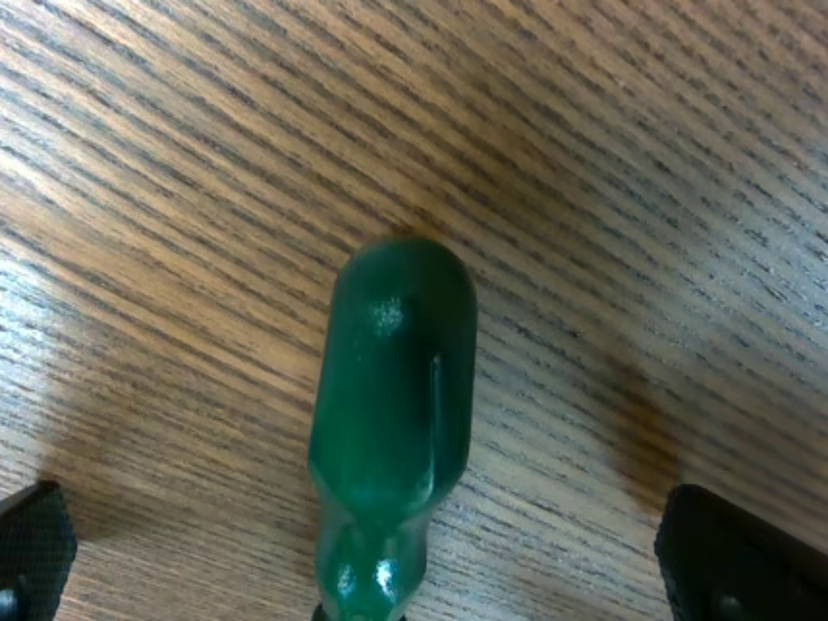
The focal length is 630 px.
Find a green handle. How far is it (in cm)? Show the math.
Position in the image: (392, 417)
Endpoints: (312, 436), (468, 445)
Size in the image = √((468 - 312)² + (445 - 436)²) = 156 px
Physical size ≈ 1.8 cm
Depth = focal length × physical size / size in the image = 630 × 1.8 / 156 = 7.3 cm
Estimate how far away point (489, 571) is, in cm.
10.6
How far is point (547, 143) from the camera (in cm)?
7.4
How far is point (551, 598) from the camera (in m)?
0.110
